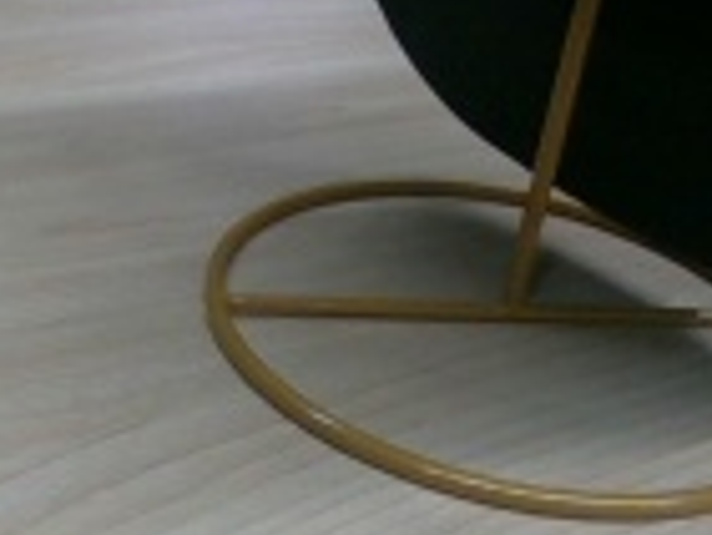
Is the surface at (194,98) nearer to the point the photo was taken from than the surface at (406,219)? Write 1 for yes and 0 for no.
0
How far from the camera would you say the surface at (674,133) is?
The scene depth at the surface at (674,133) is 0.270 metres.
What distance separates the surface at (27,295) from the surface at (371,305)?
In the real scene, the surface at (27,295) and the surface at (371,305) are separated by 0.090 metres, point to point.
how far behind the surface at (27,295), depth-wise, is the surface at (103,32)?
The distance from the camera to the surface at (103,32) exceeds that to the surface at (27,295) by 0.192 metres.
